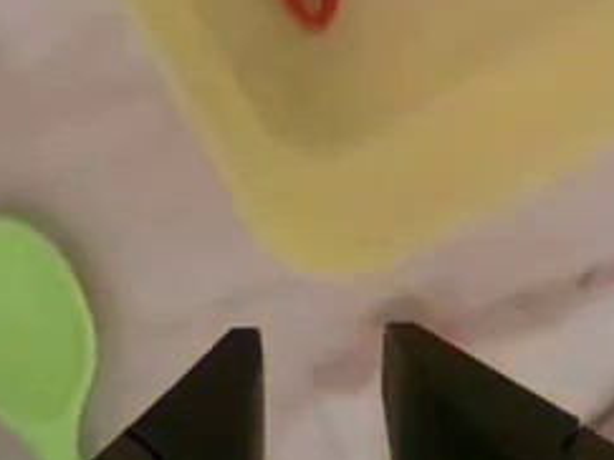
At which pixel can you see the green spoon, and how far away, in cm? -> (13, 324), 23 centimeters
